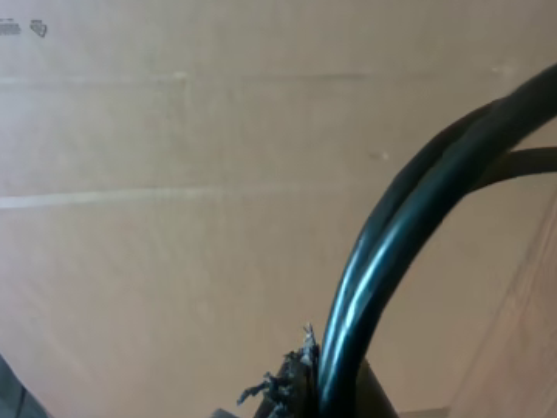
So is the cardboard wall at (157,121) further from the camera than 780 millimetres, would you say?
no
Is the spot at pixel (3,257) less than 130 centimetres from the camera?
yes
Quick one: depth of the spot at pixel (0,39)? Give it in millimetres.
418 millimetres
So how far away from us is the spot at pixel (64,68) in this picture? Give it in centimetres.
43.7 centimetres
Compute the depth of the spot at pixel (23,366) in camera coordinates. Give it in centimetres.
81.7 centimetres
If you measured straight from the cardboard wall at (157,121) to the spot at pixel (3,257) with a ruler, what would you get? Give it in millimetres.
278 millimetres
